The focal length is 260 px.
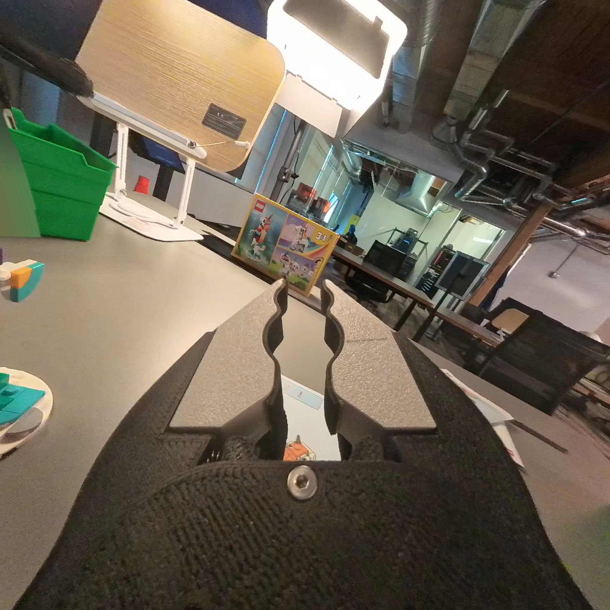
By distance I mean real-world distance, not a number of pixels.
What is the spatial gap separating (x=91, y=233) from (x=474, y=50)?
3.55 meters

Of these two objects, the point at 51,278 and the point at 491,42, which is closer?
the point at 51,278

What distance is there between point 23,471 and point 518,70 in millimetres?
4590

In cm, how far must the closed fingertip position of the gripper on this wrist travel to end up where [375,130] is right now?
550.0

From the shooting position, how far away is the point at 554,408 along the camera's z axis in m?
1.67

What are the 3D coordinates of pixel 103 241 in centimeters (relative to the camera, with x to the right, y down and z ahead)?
(-27.6, -8.7, 35.0)

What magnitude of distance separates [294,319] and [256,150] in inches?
199.55

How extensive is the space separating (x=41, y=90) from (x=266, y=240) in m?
2.59

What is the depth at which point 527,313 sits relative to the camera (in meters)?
2.10

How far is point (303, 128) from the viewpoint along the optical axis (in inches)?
27.54

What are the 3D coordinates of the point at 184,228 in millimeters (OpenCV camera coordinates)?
(-272, -172, 576)

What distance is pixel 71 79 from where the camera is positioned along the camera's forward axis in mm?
308

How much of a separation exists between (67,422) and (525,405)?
2.440 feet

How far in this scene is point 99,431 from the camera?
0.467 ft

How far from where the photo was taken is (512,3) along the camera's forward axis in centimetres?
186.3

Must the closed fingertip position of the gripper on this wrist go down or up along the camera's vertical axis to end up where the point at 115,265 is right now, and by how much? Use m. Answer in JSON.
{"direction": "up", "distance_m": 0.034}

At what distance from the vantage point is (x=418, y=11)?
215.1 centimetres

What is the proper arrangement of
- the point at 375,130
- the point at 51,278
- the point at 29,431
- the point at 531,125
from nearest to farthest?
the point at 29,431
the point at 51,278
the point at 531,125
the point at 375,130

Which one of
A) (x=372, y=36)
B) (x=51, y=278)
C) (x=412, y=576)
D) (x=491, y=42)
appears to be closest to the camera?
(x=412, y=576)

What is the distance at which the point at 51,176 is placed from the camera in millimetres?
264

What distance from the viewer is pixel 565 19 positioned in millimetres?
2297

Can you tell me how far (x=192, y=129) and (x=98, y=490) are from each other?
544 millimetres

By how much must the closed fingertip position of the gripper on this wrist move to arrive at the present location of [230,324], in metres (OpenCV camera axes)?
(-0.029, 0.021, -0.053)

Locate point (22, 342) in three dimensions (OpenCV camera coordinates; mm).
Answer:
(-186, 24, 169)

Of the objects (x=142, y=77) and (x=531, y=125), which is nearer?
(x=142, y=77)

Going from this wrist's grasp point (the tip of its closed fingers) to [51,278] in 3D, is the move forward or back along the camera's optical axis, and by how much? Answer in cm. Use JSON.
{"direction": "forward", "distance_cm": 8.3}

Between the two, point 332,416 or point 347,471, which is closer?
point 347,471
